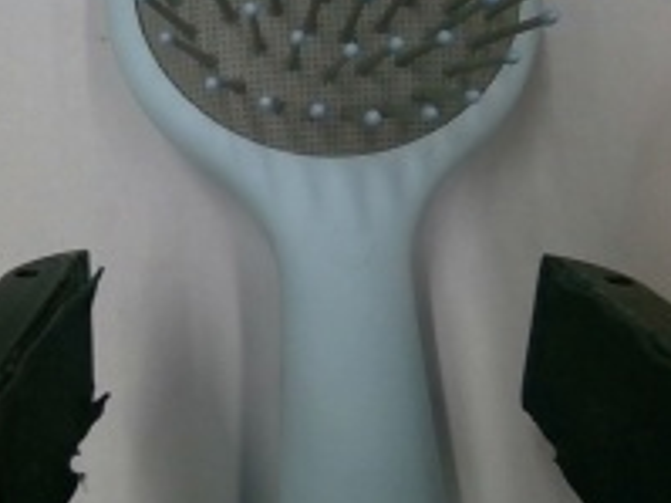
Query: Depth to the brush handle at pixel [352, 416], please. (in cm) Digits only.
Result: 11
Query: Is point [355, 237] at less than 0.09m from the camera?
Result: nope
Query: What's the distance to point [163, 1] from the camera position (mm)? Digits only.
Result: 111
